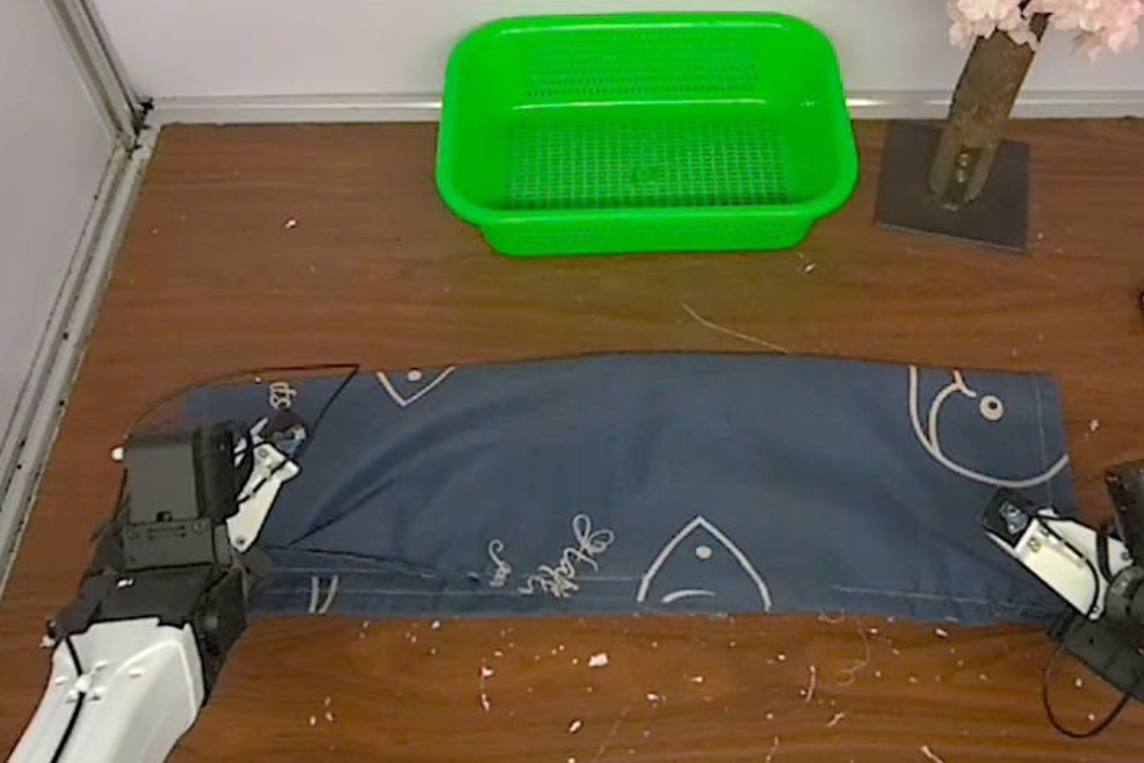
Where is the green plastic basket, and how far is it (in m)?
(587, 133), 1.211 m
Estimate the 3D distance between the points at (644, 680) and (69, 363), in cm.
59.0
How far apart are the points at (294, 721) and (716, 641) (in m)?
0.312
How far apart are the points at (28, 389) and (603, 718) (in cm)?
61.6
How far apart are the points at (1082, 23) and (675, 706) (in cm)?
58.4
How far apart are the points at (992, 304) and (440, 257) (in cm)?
51.0
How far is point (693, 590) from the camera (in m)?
0.885
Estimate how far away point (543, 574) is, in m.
0.894
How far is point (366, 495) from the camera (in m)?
0.952
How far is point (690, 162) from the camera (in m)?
1.184
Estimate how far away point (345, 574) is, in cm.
90.2
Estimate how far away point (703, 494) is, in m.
0.953
